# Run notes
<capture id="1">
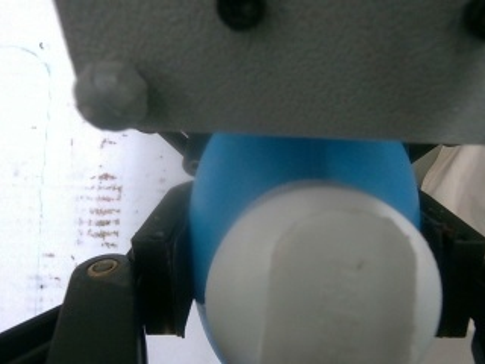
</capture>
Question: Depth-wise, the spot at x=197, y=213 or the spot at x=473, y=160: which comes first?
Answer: the spot at x=197, y=213

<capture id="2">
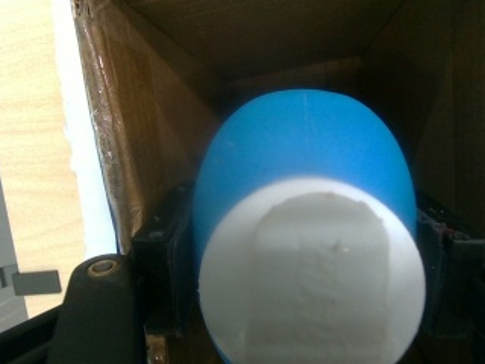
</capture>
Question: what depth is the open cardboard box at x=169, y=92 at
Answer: 3.7 inches

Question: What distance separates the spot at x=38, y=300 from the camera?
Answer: 12.5 inches

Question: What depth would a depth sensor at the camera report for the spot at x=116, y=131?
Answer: 2.6 inches

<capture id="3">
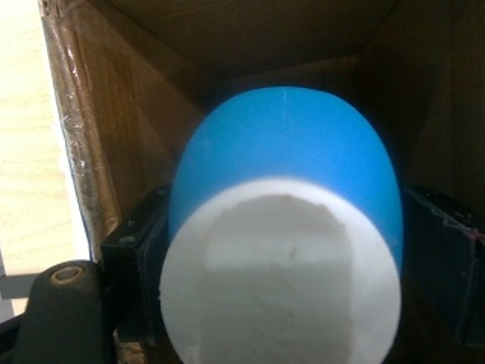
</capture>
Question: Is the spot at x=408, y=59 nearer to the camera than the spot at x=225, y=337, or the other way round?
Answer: the spot at x=225, y=337

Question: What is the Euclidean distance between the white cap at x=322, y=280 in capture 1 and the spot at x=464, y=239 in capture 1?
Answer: 1.6 inches

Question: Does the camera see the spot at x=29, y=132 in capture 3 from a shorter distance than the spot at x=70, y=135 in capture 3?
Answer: no

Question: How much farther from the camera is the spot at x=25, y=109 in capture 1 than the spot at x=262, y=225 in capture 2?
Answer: 10.7 inches

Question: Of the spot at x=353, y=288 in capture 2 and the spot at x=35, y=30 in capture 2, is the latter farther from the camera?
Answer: yes

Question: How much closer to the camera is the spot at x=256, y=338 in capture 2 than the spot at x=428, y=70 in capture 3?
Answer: 1.6 inches

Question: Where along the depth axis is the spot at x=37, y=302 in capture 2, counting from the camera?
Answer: 12.5 inches

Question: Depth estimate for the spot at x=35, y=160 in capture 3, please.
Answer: 11.1 inches

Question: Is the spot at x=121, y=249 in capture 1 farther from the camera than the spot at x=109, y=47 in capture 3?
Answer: yes

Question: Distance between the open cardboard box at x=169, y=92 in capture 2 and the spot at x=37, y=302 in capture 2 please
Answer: 12.3 inches

